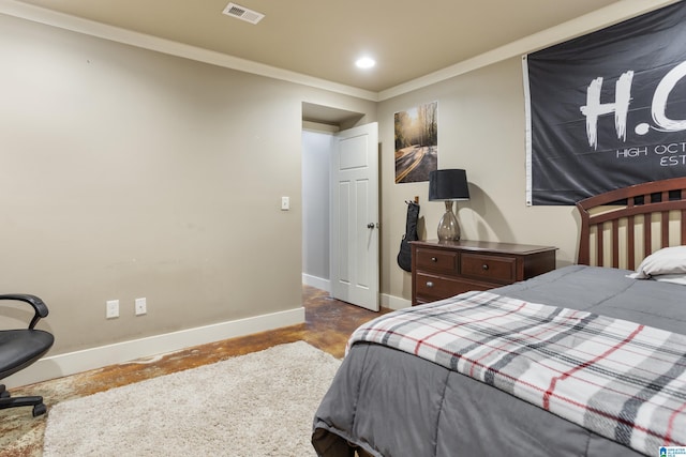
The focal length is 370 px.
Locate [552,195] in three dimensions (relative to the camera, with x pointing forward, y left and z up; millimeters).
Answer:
(2740, -1548, 245)

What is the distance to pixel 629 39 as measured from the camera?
92.7 inches

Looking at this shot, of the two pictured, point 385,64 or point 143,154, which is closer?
point 143,154

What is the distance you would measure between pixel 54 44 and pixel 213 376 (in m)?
2.46

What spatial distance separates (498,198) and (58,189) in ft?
10.8

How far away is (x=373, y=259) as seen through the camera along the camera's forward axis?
13.1 ft

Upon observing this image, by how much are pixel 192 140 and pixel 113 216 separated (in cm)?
85

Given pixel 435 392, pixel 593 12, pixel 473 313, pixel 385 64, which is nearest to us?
pixel 435 392

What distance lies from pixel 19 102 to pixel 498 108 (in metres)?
3.45

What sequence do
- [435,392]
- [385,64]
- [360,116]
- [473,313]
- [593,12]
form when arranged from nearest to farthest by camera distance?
[435,392] < [473,313] < [593,12] < [385,64] < [360,116]

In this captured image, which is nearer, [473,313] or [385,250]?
[473,313]

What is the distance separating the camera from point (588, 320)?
3.93 ft

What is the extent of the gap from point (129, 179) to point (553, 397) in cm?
294

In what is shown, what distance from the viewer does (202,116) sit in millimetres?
3090

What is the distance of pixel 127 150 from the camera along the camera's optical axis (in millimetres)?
2760

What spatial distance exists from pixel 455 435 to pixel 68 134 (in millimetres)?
2933

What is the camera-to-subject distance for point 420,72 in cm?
356

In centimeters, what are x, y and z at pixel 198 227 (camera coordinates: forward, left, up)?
(310, 120, 1)

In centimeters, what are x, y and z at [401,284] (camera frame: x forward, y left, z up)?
(403, -63, -61)

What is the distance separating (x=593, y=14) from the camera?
2.48 meters

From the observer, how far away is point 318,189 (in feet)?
16.9

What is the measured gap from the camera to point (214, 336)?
316 centimetres

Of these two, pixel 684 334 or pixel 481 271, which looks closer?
pixel 684 334
